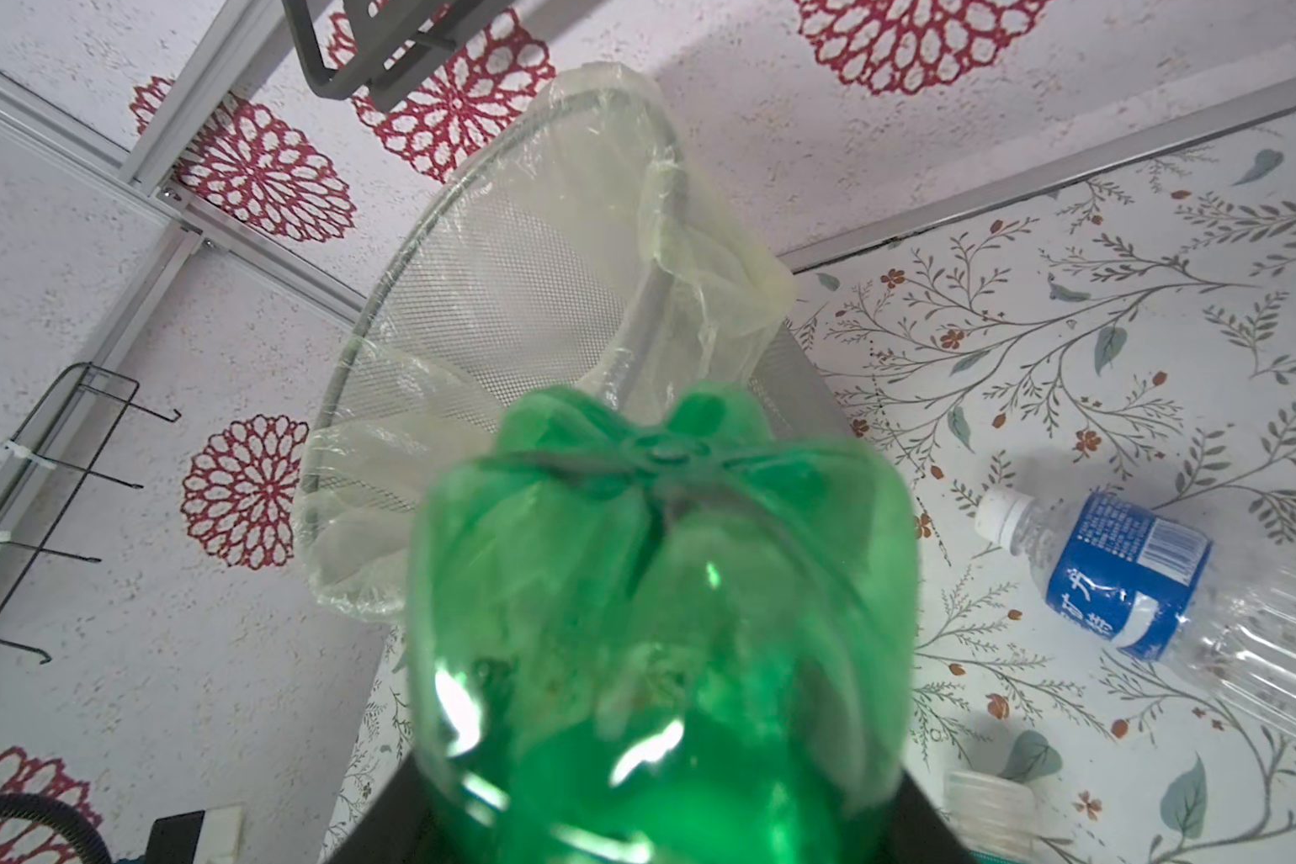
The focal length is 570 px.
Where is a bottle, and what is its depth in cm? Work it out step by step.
Location: (1277, 643)
Edge pixels: (1185, 680), (1249, 557)
Span in pixels = sqrt((1249 - 1185)**2 + (680 - 557)**2) = 139 px
Real span ~ 6.6 cm
Distance from the camera = focal length * real span / span in pixels = 570 * 6.6 / 139 = 27.1 cm
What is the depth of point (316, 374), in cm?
75.1
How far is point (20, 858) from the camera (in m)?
0.488
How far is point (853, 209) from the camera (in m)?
0.533
